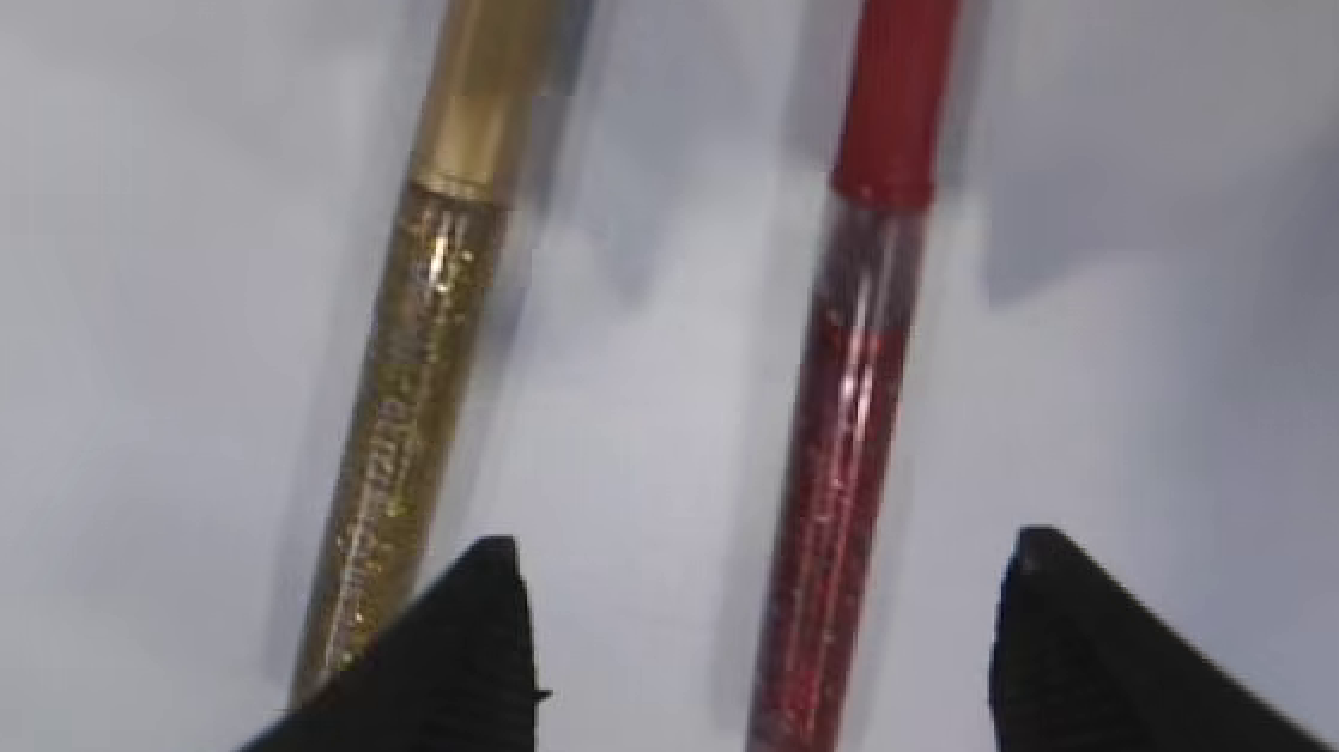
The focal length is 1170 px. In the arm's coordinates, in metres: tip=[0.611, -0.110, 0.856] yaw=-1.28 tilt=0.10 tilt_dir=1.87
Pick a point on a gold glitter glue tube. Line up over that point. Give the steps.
Gold glitter glue tube: at (427, 329)
Where the gripper would land: (785, 344)
Error right in the image ≈ -0.048 m
Error up in the image ≈ 0.005 m
Image right, in the arm's axes = (cos(yaw), sin(yaw)) = (cos(-1.28), sin(-1.28)) = (0.287, -0.958)
Image up, in the arm's axes = (-sin(yaw), cos(yaw)) = (0.958, 0.287)
Move = error right * image right + error up * image up = -0.048 * (0.287, -0.958) + 0.005 * (0.958, 0.287) = (-0.009, 0.047) m
New position = tip + move = (0.611, -0.110) + (-0.009, 0.047) = (0.602, -0.063) m
Length of the move = sqrt((-0.009)^2 + 0.047^2) = 0.048 m
Lined up before the move (within 0.02 m)? 0.048 >= 0.02, so no
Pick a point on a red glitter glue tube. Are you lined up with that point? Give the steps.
Red glitter glue tube: at (844, 379)
Where the gripper would land: (785, 344)
Error right in the image ≈ 0.008 m
Error up in the image ≈ 0.000 m
Image right, in the arm's axes = (cos(yaw), sin(yaw)) = (cos(-1.28), sin(-1.28)) = (0.287, -0.958)
Image up, in the arm's axes = (-sin(yaw), cos(yaw)) = (0.958, 0.287)
Move = error right * image right + error up * image up = 0.008 * (0.287, -0.958) + 0.000 * (0.958, 0.287) = (0.002, -0.008) m
New position = tip + move = (0.611, -0.110) + (0.002, -0.008) = (0.613, -0.118) m
Length of the move = sqrt(0.002^2 + (-0.008)^2) = 0.008 m
Lined up (within 0.02 m)? 0.008 < 0.02, so yes
